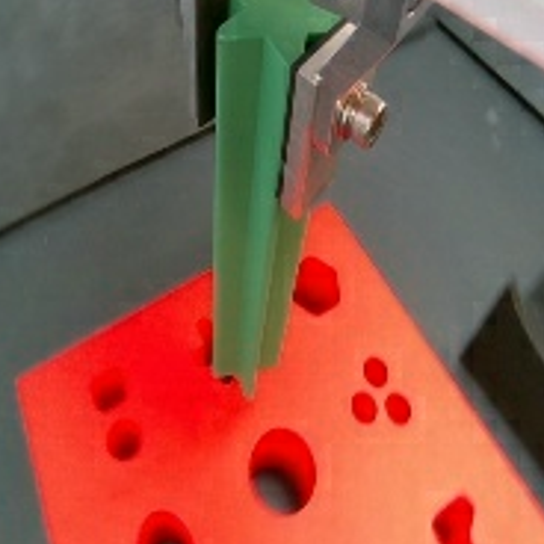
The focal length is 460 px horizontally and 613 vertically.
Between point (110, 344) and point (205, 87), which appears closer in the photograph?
point (205, 87)

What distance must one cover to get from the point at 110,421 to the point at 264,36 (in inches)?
7.72

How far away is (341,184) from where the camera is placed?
0.426 meters

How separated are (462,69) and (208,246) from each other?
0.338 metres

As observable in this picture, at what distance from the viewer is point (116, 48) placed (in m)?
0.381

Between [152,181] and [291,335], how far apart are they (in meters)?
0.185

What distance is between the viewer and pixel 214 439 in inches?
10.23

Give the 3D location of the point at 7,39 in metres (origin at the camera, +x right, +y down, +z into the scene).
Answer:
(-0.210, -0.138, 0.340)

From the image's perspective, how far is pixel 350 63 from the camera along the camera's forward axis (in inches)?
4.42

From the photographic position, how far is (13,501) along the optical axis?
0.277m

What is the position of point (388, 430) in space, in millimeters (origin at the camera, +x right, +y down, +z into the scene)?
(65, 67, 274)

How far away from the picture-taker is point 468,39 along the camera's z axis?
1.782 feet

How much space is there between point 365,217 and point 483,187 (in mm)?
121

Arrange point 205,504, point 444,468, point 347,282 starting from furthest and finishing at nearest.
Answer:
1. point 347,282
2. point 444,468
3. point 205,504

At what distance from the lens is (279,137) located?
12.9cm

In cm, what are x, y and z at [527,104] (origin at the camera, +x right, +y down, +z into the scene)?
(26.7, -13.2, 50.1)

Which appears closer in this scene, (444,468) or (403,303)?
(444,468)

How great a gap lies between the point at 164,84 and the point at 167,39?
0.098 feet

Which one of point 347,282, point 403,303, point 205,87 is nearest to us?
point 205,87

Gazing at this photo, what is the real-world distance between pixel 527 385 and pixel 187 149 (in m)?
0.301

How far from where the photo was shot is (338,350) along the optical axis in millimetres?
293

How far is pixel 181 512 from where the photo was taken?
0.789 feet

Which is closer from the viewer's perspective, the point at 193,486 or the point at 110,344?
the point at 193,486
